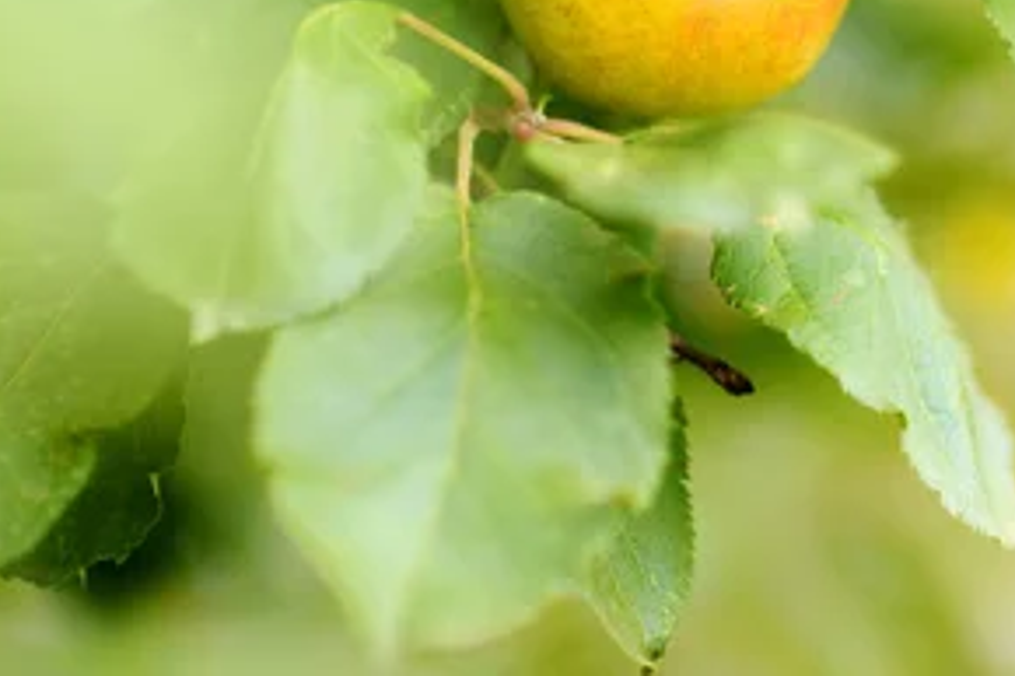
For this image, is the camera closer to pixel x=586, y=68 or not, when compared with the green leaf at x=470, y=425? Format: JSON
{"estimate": false}
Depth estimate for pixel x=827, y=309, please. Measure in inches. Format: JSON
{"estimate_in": 19.7}
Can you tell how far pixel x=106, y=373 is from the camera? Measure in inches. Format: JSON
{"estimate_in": 19.2}
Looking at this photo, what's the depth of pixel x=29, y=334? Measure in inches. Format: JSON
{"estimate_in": 19.2}
